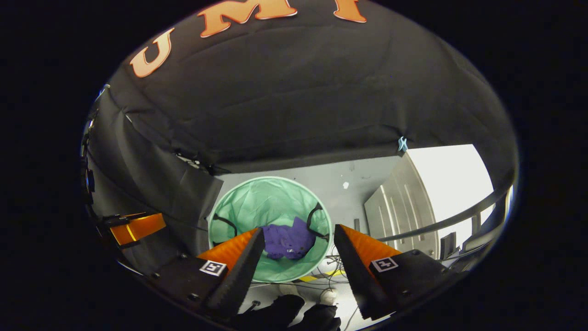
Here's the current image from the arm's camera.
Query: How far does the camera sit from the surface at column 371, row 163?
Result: about 1072 mm
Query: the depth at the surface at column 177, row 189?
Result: about 808 mm
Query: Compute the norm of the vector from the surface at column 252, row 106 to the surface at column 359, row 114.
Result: about 587 mm
